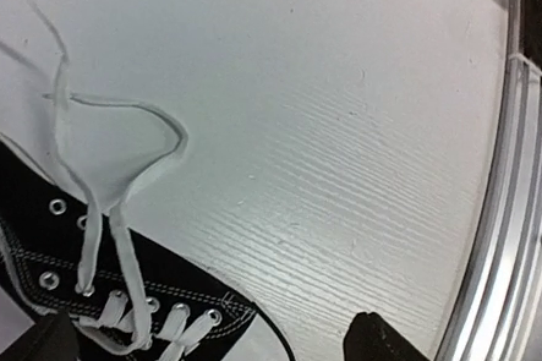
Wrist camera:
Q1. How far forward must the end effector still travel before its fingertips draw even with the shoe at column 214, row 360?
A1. Roughly 60 millimetres.

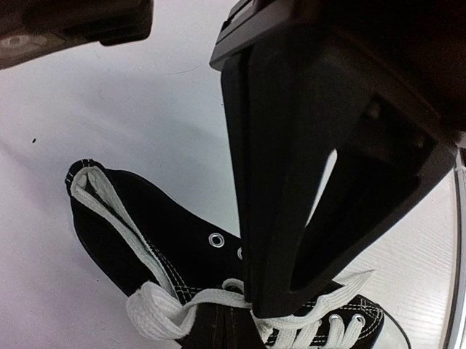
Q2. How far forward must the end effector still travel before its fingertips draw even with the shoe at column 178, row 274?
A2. Roughly 16 millimetres.

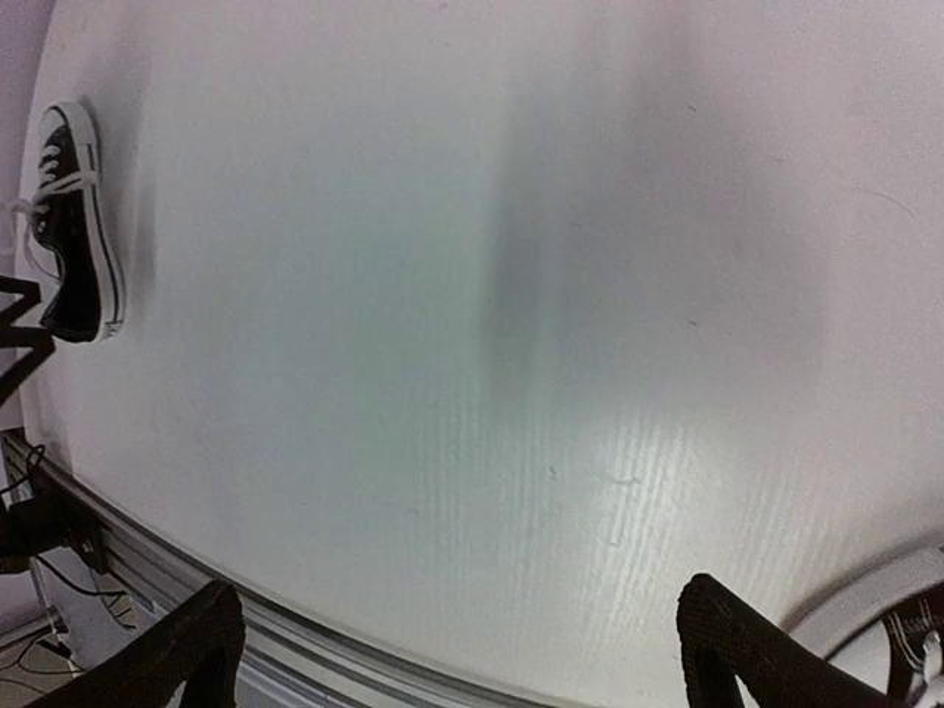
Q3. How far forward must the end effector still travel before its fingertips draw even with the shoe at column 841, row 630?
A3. Roughly 34 millimetres.

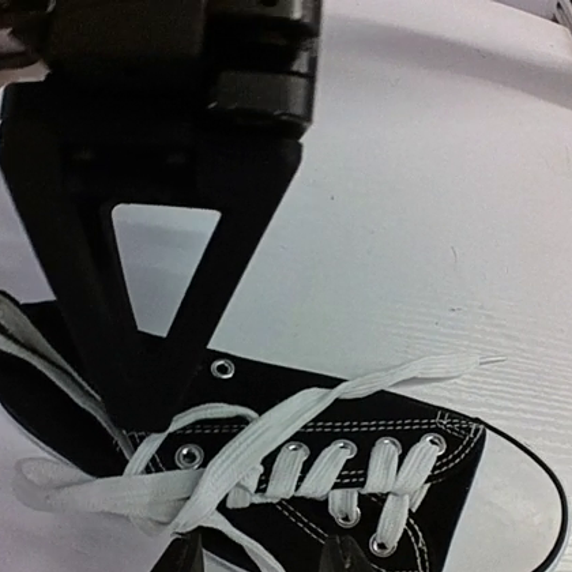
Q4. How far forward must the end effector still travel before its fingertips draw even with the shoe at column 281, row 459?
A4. Roughly 48 millimetres.

